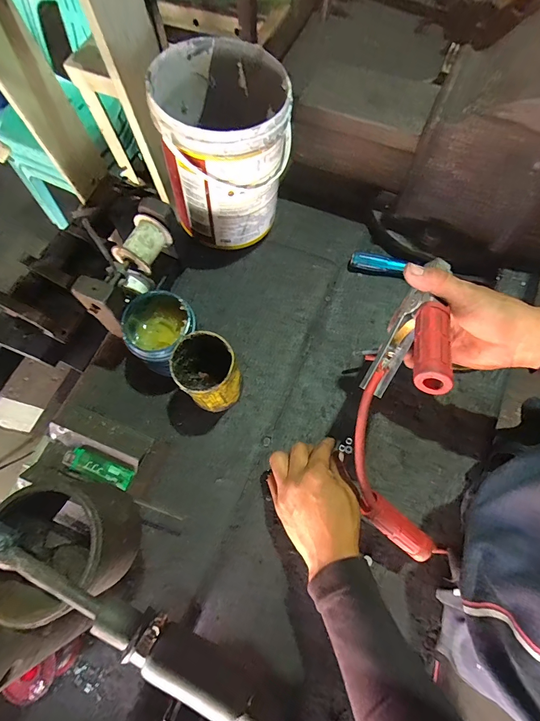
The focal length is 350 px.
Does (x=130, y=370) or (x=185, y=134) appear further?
(x=130, y=370)

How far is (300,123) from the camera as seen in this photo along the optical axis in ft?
1.700

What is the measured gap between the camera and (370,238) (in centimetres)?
59.2

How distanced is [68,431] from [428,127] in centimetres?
56.0

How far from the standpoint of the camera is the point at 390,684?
275 millimetres

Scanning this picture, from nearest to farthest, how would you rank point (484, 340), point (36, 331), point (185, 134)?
point (484, 340)
point (185, 134)
point (36, 331)

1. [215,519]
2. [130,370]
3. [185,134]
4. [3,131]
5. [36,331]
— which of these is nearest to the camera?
[185,134]

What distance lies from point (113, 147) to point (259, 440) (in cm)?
112.8

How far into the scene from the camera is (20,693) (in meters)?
0.349

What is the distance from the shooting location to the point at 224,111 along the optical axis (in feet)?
1.827

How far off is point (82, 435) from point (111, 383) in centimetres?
12.4

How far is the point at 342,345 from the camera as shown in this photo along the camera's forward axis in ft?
1.750

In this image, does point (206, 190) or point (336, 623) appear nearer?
point (336, 623)

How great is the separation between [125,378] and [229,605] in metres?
0.330

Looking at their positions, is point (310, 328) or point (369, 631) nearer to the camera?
point (369, 631)

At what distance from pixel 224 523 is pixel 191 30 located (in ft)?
4.149

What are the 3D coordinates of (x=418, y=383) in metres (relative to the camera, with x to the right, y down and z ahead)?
(0.126, 0.020, 0.295)

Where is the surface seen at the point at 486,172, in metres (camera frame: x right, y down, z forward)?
(0.276, -0.239, 0.445)

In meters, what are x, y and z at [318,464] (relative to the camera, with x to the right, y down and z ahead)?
(0.053, 0.113, 0.379)

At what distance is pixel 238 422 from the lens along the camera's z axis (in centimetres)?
49.5

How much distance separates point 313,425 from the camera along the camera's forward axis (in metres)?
0.494

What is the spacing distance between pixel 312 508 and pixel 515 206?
1.554 ft

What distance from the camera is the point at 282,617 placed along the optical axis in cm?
42.4
